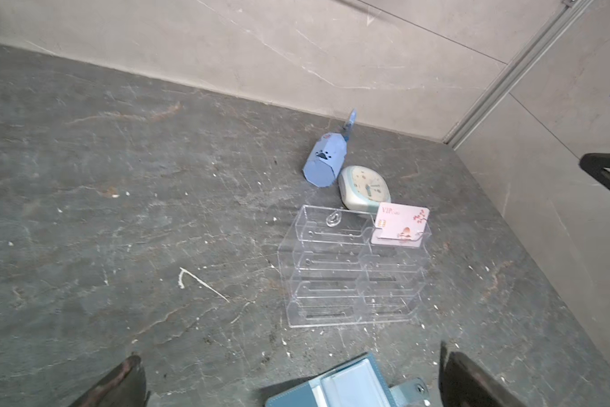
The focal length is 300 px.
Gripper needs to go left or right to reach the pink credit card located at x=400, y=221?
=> right
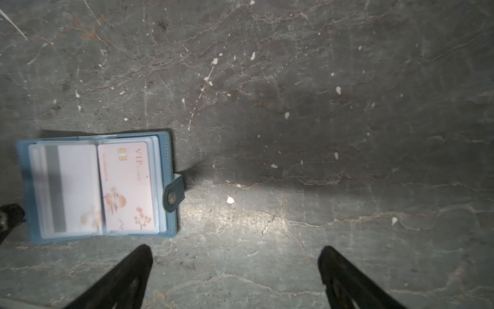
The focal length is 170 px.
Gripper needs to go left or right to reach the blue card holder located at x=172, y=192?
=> left
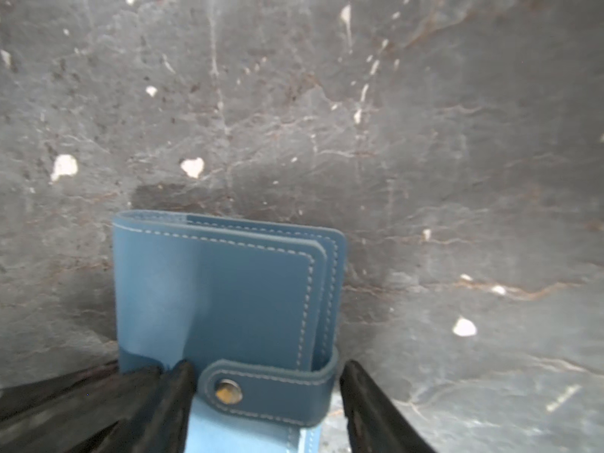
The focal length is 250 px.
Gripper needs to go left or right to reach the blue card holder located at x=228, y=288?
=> left
